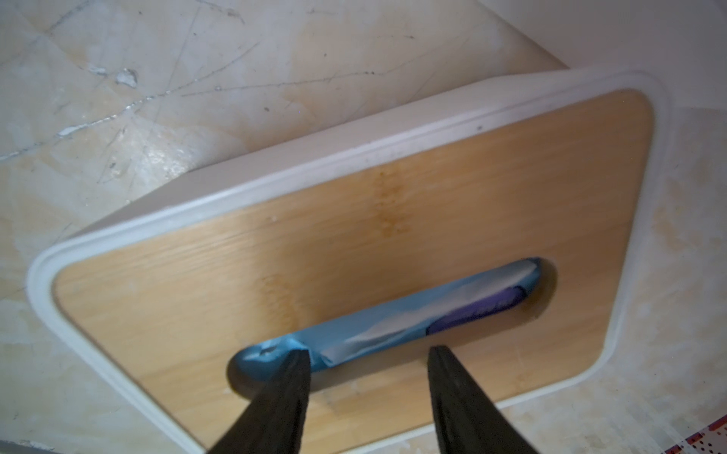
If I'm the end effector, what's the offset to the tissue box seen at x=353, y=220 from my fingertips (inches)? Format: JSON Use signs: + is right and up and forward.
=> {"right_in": -0.1, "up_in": 2.3, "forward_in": 0.0}
